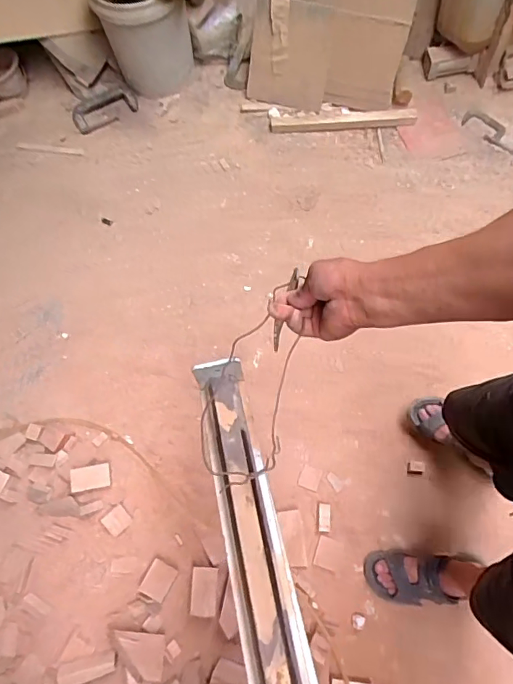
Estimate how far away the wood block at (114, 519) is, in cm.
120.5
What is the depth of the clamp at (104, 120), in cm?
172.9
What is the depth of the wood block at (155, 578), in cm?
113.0
